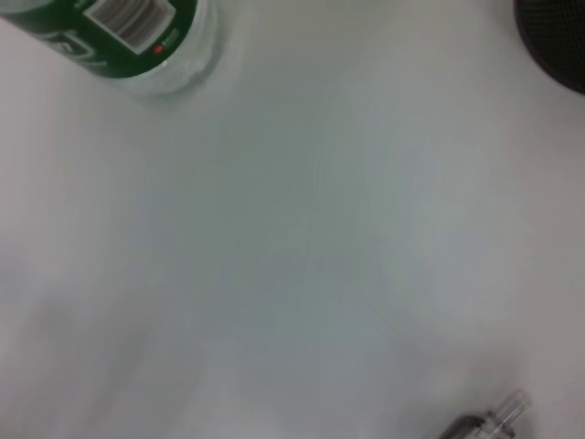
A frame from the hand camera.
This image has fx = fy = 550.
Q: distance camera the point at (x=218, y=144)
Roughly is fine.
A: Estimated at 23 centimetres.
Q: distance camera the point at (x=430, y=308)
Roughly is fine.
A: Estimated at 20 centimetres.
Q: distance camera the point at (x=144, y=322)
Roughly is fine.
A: Estimated at 23 centimetres.
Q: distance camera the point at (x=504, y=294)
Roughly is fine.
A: Estimated at 19 centimetres.
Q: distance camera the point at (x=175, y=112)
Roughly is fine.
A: Estimated at 24 centimetres.
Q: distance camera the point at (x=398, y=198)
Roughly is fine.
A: Estimated at 21 centimetres.
